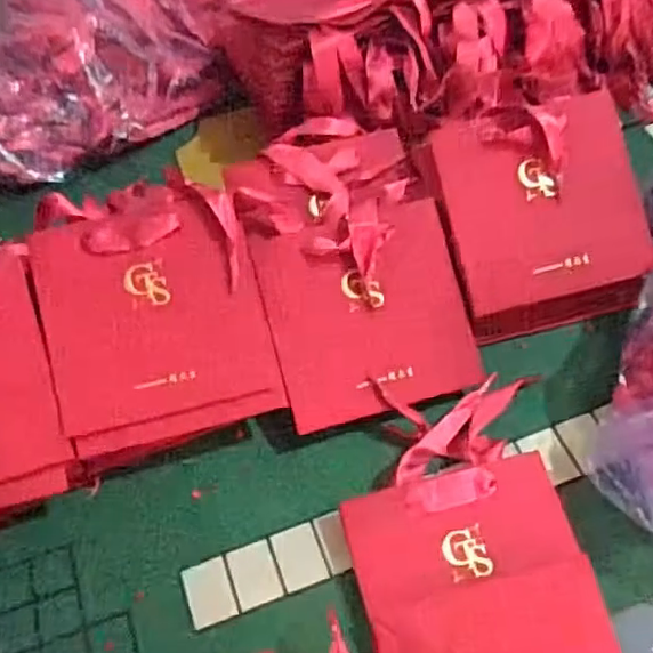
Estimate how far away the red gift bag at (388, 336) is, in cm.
49.9
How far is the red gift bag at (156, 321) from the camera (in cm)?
47.6
